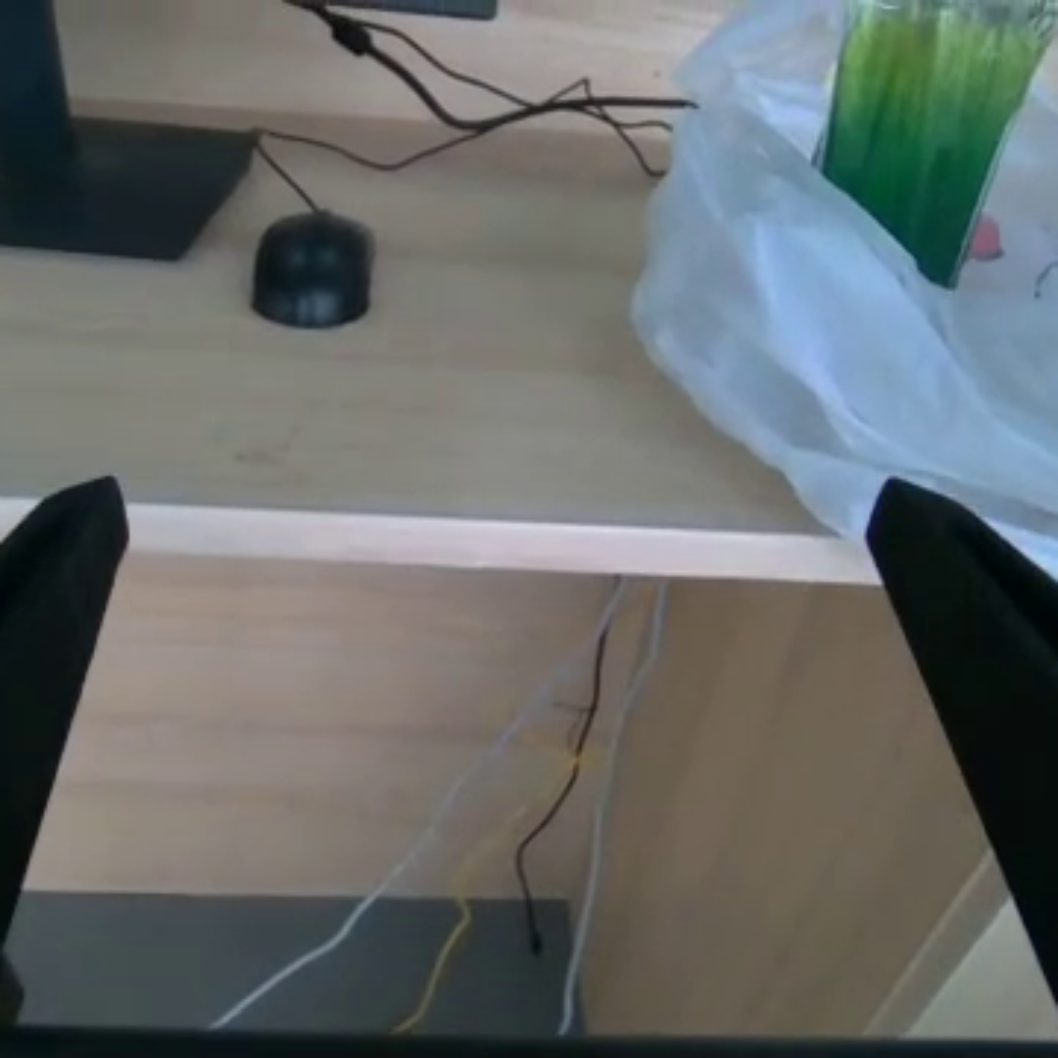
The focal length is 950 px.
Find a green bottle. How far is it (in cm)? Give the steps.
Location: (930, 119)
Edges: (832, 77), (999, 142)
Size in the image = sqrt((999 - 832)^2 + (142 - 77)^2) = 179 px
Physical size: about 5.8 cm
Depth = focal length * physical size / size in the image = 950 * 5.8 / 179 = 30.8 cm
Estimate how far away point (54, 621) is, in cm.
10.6
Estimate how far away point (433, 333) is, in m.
0.41
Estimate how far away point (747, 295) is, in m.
0.30
